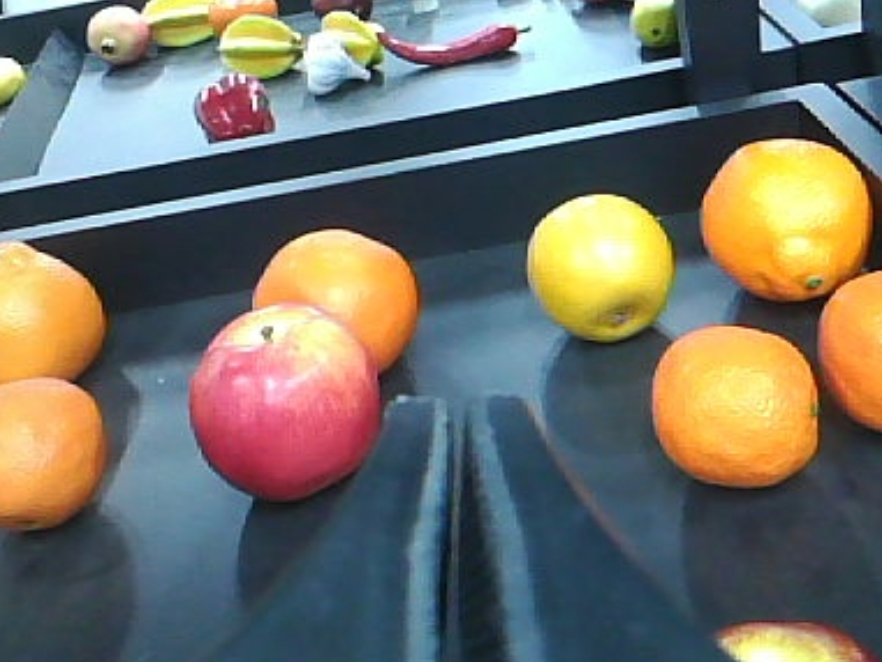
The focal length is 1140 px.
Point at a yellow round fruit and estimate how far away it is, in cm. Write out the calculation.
Location: (600, 255)
Opposite edges: (528, 268), (674, 268)
Apparent size = 674 − 528 = 146 px
Physical size ≈ 8.2 cm
Distance = focal length × physical size / apparent size = 1140 × 8.2 / 146 = 64.0 cm
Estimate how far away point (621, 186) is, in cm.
80.0
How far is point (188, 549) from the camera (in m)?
0.563
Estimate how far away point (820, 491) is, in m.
0.518
